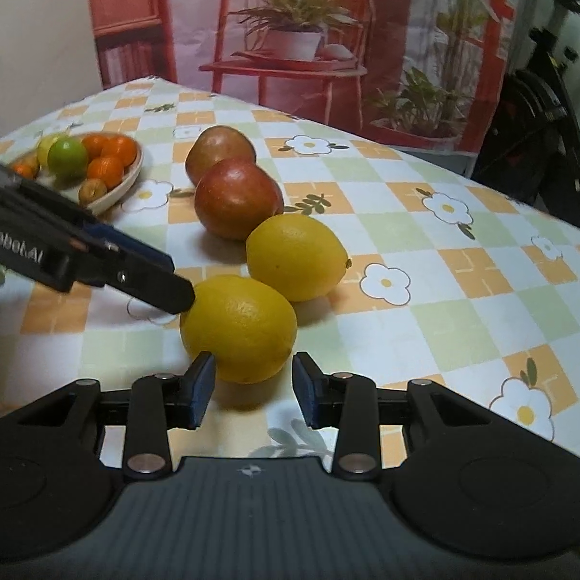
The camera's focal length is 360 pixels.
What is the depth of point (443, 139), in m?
1.021
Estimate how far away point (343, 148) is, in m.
0.408
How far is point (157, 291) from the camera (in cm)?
16.1
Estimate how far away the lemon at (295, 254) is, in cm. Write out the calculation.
True size ~ 6.1 cm
Endpoints: (254, 229), (338, 282)
Size in the image = sqrt((338 - 254)**2 + (282 - 229)**2) = 99 px
Distance from the camera = focal length * true size / size in the image = 360 * 6.1 / 99 = 22.2 cm
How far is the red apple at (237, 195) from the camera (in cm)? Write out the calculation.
True size ~ 5.9 cm
Endpoints: (201, 222), (267, 174)
Size in the image = sqrt((267 - 201)**2 + (222 - 174)**2) = 82 px
Distance from the camera = focal length * true size / size in the image = 360 * 5.9 / 82 = 25.9 cm
